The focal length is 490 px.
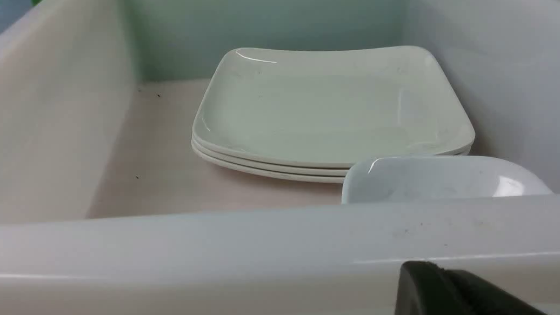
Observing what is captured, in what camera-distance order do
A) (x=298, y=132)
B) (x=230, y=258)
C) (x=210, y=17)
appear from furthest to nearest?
1. (x=210, y=17)
2. (x=298, y=132)
3. (x=230, y=258)

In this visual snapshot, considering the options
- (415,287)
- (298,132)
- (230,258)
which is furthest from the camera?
(298,132)

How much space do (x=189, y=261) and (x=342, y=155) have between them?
0.276 m

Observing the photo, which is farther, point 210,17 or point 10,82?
point 210,17

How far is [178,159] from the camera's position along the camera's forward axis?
0.450 meters

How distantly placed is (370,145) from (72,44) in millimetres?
265

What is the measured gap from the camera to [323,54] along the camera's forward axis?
22.29 inches

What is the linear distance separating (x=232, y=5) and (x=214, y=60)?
0.069 metres

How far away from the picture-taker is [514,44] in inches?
15.47

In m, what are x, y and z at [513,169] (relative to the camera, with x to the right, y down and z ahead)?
(0.145, 0.008, 0.314)

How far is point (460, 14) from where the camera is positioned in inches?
18.90

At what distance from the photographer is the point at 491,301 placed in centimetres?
9.9

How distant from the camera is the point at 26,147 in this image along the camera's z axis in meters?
0.309

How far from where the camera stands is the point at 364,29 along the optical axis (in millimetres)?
594

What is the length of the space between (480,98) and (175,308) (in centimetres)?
37.2

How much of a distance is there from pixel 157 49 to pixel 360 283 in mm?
497

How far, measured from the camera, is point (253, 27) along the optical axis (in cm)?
57.8

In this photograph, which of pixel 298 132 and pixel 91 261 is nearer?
pixel 91 261

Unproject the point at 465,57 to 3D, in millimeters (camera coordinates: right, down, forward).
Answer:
(172, -94, 470)

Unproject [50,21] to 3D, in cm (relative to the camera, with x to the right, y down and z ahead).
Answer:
(-17.5, -10.3, 36.9)

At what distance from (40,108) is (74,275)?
0.228 metres

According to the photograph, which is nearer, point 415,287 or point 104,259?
point 415,287

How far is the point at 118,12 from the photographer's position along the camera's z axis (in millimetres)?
538
